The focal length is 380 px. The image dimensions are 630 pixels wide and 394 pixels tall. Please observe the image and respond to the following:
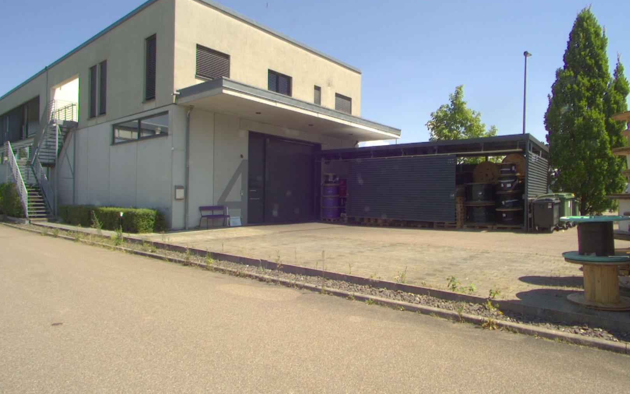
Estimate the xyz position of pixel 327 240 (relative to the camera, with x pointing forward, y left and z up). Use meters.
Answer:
(12.01, -0.39, -1.32)

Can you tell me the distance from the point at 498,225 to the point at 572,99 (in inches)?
265

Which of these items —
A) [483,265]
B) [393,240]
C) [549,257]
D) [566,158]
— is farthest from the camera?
[566,158]

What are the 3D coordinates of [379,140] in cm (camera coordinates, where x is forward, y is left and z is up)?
(2295, -392, 326)

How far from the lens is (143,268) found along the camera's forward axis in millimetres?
8606

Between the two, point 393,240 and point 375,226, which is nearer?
point 393,240

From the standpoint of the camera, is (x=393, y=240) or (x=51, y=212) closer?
(x=393, y=240)

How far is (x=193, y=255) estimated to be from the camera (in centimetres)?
957

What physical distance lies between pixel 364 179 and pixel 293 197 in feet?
13.2

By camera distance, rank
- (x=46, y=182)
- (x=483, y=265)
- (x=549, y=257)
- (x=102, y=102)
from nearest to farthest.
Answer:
(x=483, y=265)
(x=549, y=257)
(x=102, y=102)
(x=46, y=182)

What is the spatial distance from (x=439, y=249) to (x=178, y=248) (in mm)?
6892

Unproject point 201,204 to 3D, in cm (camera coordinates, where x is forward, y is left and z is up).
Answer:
(1588, 464, -29)

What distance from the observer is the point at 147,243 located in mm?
11379

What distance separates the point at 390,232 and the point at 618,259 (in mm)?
10435

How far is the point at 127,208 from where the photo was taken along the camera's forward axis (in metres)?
15.5

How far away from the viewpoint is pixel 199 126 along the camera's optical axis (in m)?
15.7

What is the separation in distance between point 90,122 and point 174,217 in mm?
9714

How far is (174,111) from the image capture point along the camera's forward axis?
588 inches

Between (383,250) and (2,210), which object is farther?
(2,210)

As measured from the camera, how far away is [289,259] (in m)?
8.62

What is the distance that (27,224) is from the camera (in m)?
19.3

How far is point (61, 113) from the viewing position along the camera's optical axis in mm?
25300

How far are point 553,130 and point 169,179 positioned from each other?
56.6ft
